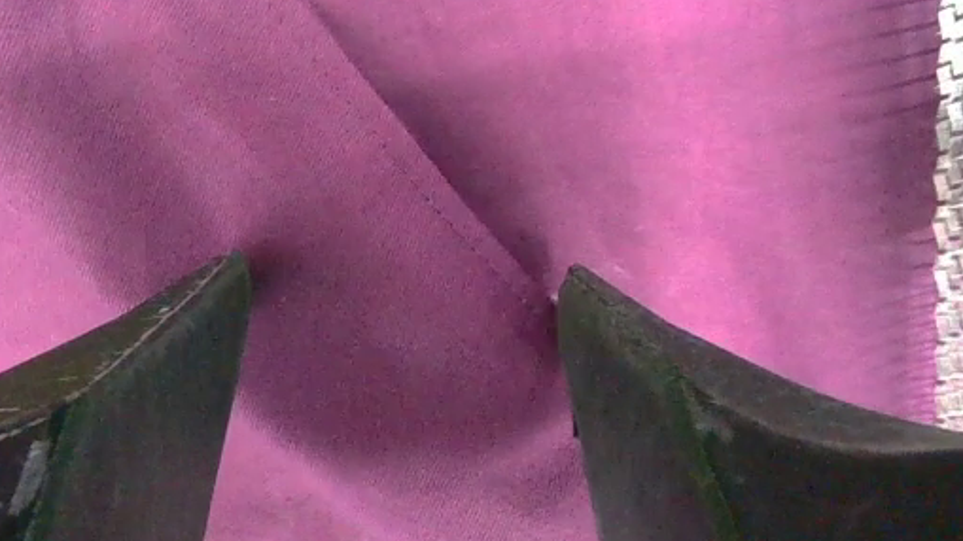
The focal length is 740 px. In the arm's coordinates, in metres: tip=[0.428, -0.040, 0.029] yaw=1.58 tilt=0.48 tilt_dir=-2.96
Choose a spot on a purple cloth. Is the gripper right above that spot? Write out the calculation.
Purple cloth: at (663, 82)
Spot straight below the gripper: (402, 258)
Gap right in the image ≈ 0.049 m
Gap up in the image ≈ 0.038 m
Image right, in the arm's axes = (cos(yaw), sin(yaw)) = (cos(1.58), sin(1.58)) = (-0.009, 1.000)
Image up, in the arm's axes = (-sin(yaw), cos(yaw)) = (-1.000, -0.009)
Move = gap right · image right + gap up · image up = 0.049 · (-0.009, 1.000) + 0.038 · (-1.000, -0.009) = (-0.038, 0.049) m
New position = tip + move = (0.428, -0.040) + (-0.038, 0.049) = (0.390, 0.009) m
Distance to move = √((-0.038)² + 0.049²) = 0.062 m
Lined up (within 0.02 m)? 0.062 ≥ 0.02, so no
